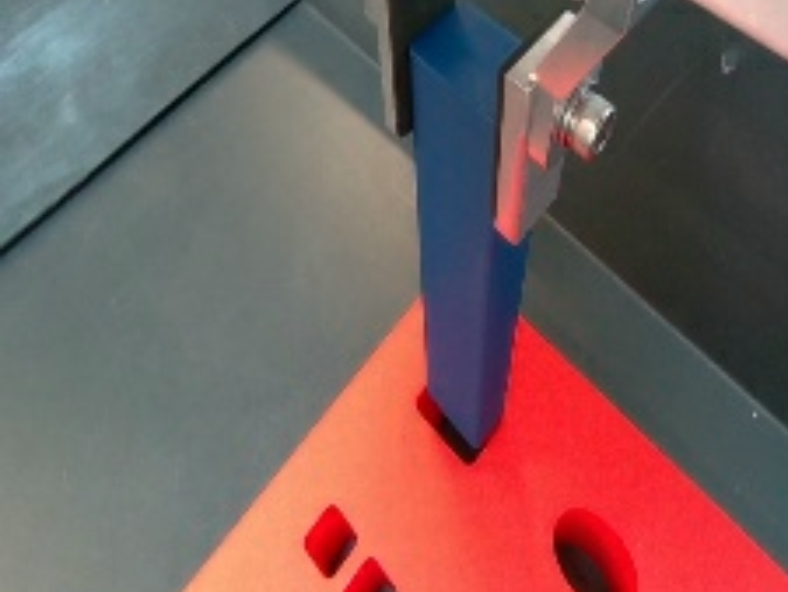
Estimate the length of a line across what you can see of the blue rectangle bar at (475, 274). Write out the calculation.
True span ≈ 14.6 cm
Edges: (461, 8), (484, 442)
Span in pixels = √((484 − 461)² + (442 − 8)²) = 435 px
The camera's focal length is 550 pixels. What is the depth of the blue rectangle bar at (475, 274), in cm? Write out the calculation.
Depth = focal length × true span ÷ span in pixels = 550 × 14.6 ÷ 435 = 18.5 cm
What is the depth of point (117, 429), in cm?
31.0
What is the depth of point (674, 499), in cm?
23.1
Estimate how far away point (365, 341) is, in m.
0.325
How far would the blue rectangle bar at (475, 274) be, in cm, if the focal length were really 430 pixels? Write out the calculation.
Depth = focal length × true span ÷ span in pixels = 430 × 14.6 ÷ 435 = 14.4 cm
